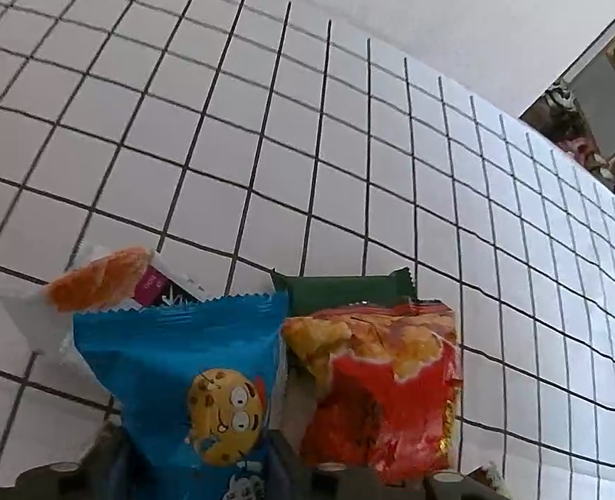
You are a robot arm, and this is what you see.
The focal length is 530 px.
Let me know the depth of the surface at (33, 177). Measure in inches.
9.4in, roughly.
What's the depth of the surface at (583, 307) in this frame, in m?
Somewhere near 0.407m.
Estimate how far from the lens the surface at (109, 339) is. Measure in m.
About 0.123m from the camera.
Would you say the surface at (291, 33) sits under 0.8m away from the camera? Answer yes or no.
Yes
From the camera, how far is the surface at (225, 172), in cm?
I'd estimate 29.5cm.
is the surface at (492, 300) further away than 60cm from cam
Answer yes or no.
No
